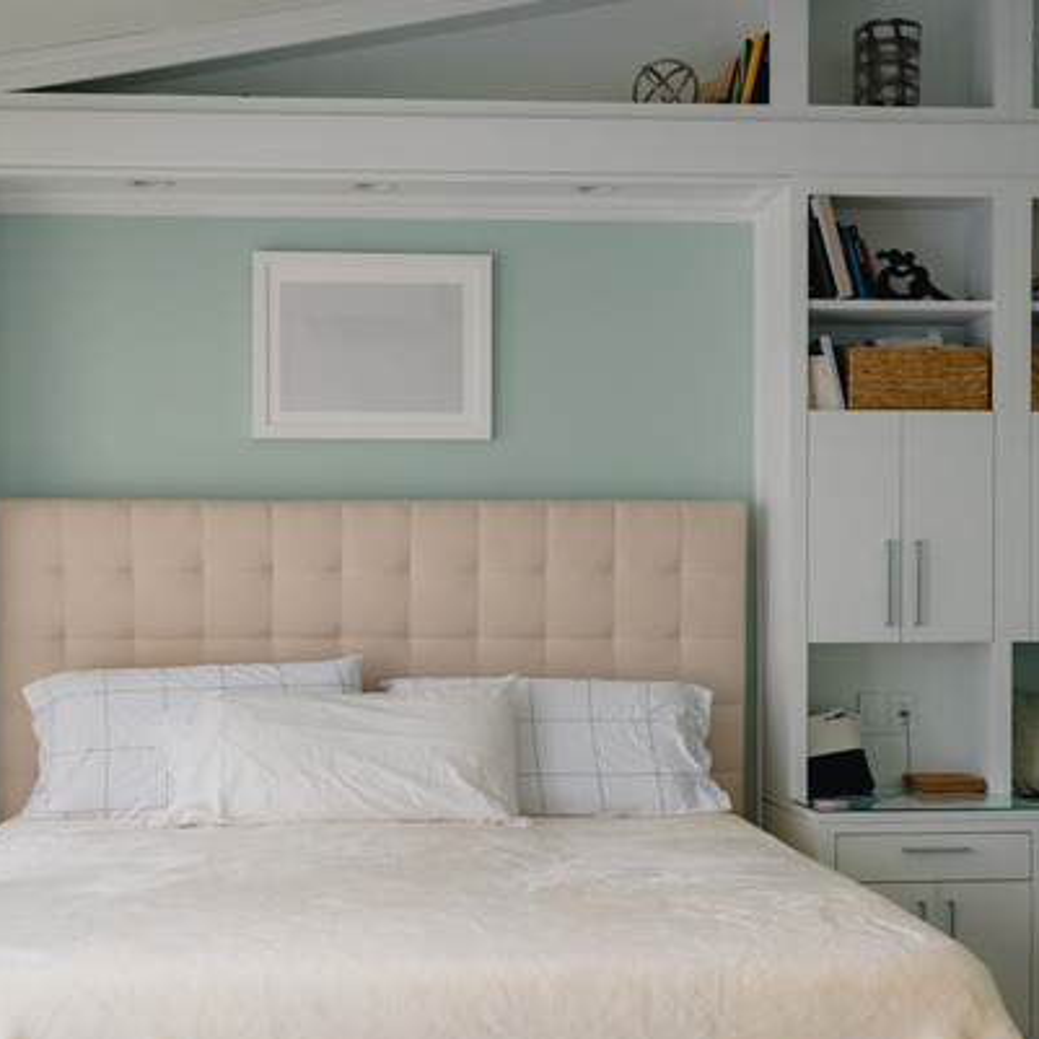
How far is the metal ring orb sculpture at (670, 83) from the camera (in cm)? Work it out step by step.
Edges: (632, 82), (701, 82)
Actual size ≈ 19.8 cm
Size in pixels = 701 - 632 = 69 px
Focal length ≈ 1290 px
Distance from the camera = focal length * actual size / size in pixels = 1290 * 19.8 / 69 = 370.2 cm
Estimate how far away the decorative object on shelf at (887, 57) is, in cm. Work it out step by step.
Edges: (890, 17), (890, 107)
Actual size ≈ 25.6 cm
Size in pixels = 107 - 17 = 90 px
Distance from the camera = focal length * actual size / size in pixels = 1290 * 25.6 / 90 = 366.9 cm
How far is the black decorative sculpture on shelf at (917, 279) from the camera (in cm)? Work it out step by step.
Edges: (876, 294), (954, 298)
Actual size ≈ 22.4 cm
Size in pixels = sqrt((954 - 876)^2 + (298 - 294)^2) = 78 px
Distance from the camera = focal length * actual size / size in pixels = 1290 * 22.4 / 78 = 370.5 cm
